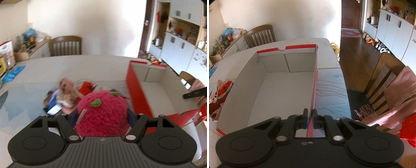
### how far away is the bench located at x=325, y=51 from point x=345, y=93
(A) 22.5 cm
(B) 43.0 cm
(A)

### what is distance of point x=345, y=93 to the camera
(A) 58.9 cm
(B) 128.9 cm
(C) 26.9 cm
(C)

### Say which is more distant from the camera: point x=229, y=110 or the red box located at x=281, y=90.
(A) point x=229, y=110
(B) the red box located at x=281, y=90
(B)

### Please report the distance between the lens and the bench located at x=325, y=51.
(A) 80.6 cm
(B) 28.4 cm
(C) 40.2 cm
(D) 56.9 cm
(C)

### Point x=356, y=93 — depth?
(A) 35.0 cm
(B) 63.0 cm
(B)

### nearer the camera? point x=370, y=38 or point x=339, y=13
(A) point x=339, y=13
(B) point x=370, y=38
(A)

### What depth would a depth sensor at the camera report for point x=349, y=39?
(A) 105.7 cm
(B) 194.6 cm
(B)

### distance from camera to point x=345, y=17?
(A) 601.1 cm
(B) 346.8 cm
(C) 200.1 cm
(C)

